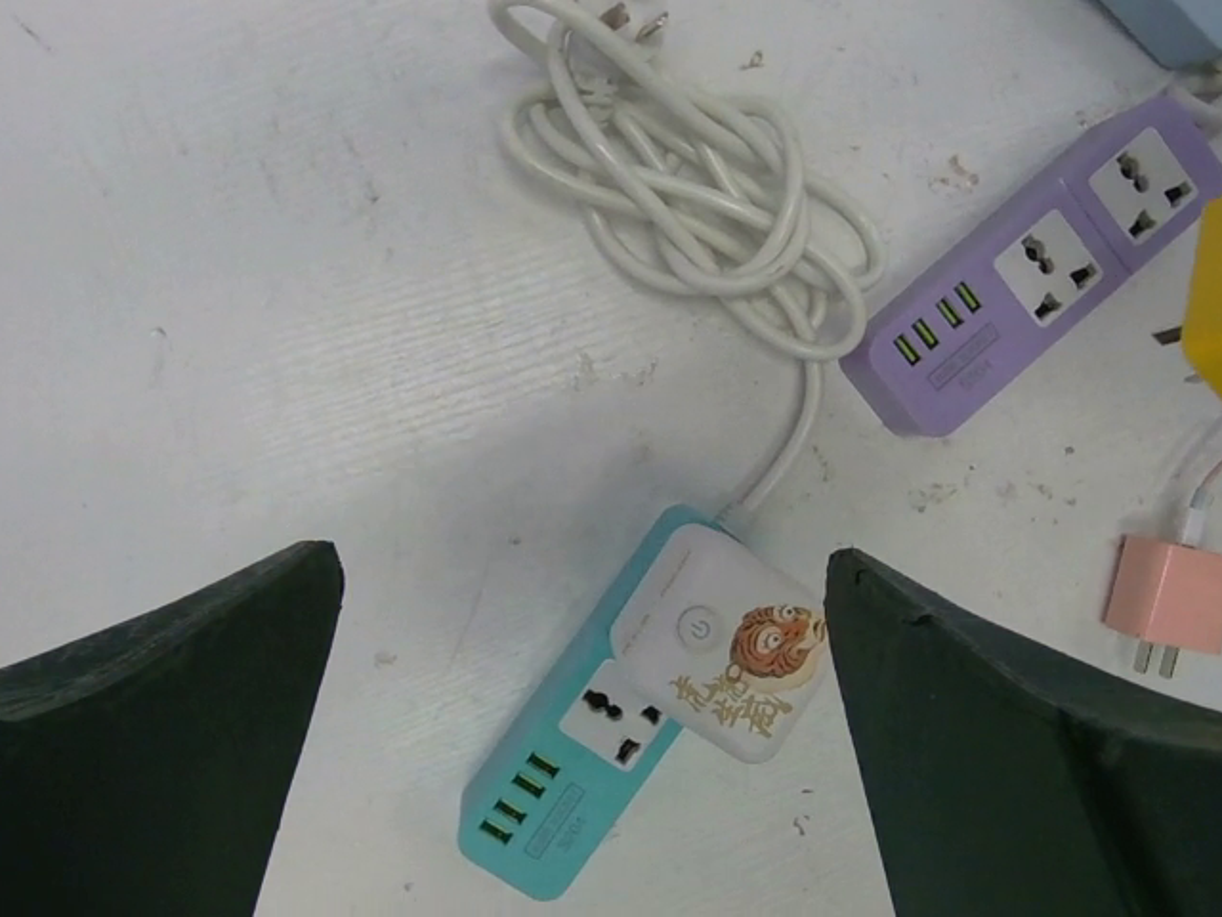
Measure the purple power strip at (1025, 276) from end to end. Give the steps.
Physical size ≈ 16.3 cm
Edges: (873, 409), (1195, 129)
Apparent size = √((1195 - 873)² + (409 - 129)²) = 427 px
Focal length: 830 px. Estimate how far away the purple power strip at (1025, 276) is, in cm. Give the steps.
Distance from the camera = focal length · physical size / apparent size = 830 · 16.3 / 427 = 31.7 cm
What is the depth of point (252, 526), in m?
0.33
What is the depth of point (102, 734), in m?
0.08
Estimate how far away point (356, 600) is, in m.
0.33
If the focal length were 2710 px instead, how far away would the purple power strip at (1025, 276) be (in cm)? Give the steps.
Distance from the camera = focal length · physical size / apparent size = 2710 · 16.3 / 427 = 103.4 cm
